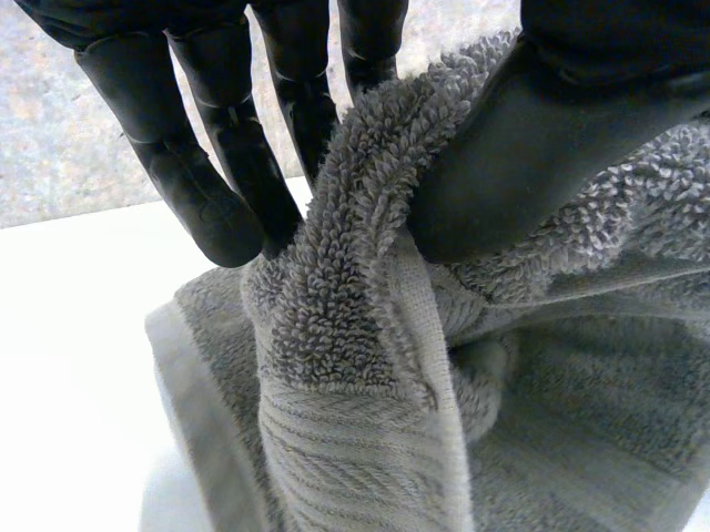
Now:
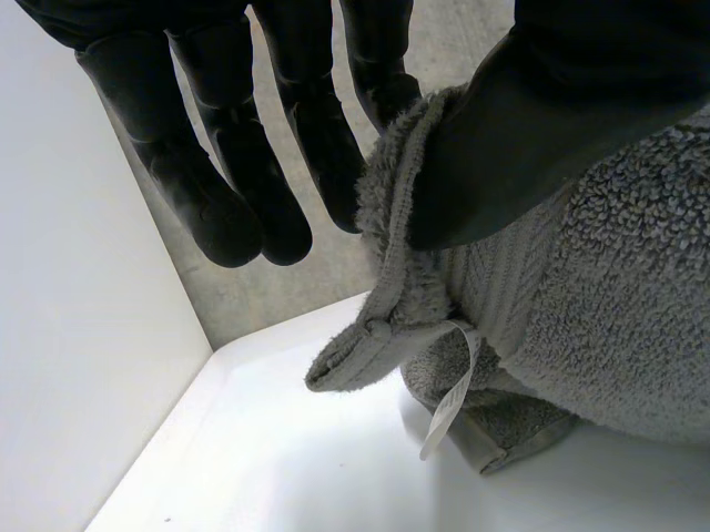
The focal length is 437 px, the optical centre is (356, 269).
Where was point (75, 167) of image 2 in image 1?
out of view
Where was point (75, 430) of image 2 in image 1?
out of view
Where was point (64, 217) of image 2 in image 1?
out of view
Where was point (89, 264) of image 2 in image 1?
out of view
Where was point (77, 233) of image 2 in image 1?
out of view
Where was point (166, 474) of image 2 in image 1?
out of view
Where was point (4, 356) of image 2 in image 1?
out of view
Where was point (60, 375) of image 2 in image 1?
out of view
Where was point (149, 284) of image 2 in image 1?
out of view
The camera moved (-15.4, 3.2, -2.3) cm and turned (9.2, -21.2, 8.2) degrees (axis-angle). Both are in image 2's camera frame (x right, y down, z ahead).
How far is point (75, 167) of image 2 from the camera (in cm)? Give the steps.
Match in image 1: out of view, so can't triangulate
Depth ≈ 53.4 cm
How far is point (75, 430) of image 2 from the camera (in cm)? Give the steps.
Match in image 1: out of view, so can't triangulate
Depth ≈ 38.3 cm
